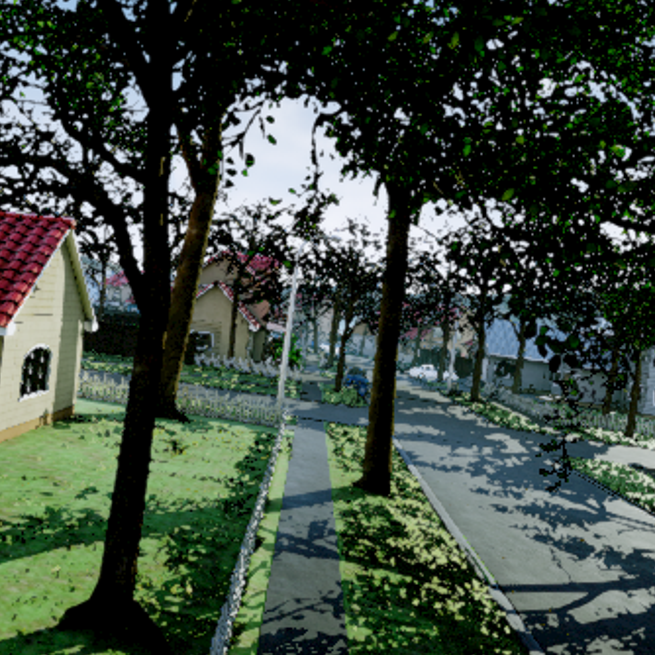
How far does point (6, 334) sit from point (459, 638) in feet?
40.0

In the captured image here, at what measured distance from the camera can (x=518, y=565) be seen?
47.7 ft

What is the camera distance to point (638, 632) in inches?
479

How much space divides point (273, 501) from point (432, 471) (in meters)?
8.66

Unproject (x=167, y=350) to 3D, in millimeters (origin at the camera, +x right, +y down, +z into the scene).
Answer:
(-6277, 862, 23626)

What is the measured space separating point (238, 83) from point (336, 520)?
9928 mm

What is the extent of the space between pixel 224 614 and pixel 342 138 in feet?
20.4

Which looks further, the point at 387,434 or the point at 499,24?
the point at 387,434

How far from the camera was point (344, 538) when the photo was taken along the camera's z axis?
13.9 metres

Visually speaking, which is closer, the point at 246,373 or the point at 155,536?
the point at 155,536

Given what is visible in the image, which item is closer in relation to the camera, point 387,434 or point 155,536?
point 155,536

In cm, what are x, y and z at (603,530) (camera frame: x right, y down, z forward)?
(711, 542, 1869)

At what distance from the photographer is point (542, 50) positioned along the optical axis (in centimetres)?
480

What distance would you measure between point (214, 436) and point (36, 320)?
749 cm

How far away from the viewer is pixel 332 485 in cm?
1814

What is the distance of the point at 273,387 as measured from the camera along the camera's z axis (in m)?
40.0

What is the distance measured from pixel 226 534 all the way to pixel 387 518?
4938 millimetres

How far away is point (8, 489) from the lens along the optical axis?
497 inches

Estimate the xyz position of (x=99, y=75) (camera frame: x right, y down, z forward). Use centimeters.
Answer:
(-667, -737, 1722)

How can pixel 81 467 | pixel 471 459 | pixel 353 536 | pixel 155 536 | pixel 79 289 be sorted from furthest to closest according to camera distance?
pixel 471 459 → pixel 79 289 → pixel 81 467 → pixel 353 536 → pixel 155 536

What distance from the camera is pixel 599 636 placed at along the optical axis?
459 inches

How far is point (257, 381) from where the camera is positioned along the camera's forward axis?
4208 centimetres

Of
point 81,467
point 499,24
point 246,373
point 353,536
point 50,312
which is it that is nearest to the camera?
point 499,24
